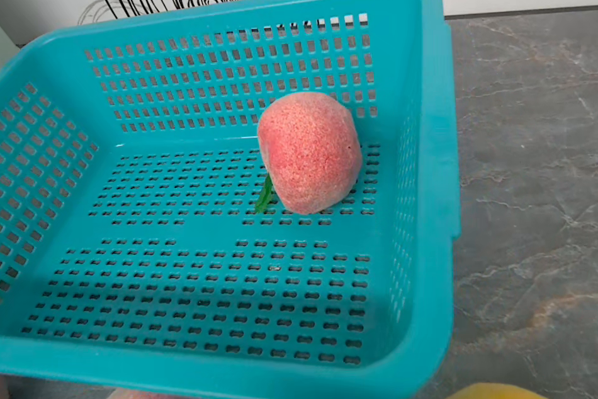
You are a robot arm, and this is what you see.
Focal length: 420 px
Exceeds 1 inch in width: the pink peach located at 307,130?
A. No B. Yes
B.
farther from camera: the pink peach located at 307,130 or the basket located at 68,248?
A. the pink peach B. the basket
B.
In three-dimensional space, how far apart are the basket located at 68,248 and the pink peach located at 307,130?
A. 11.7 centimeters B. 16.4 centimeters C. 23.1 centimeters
C.
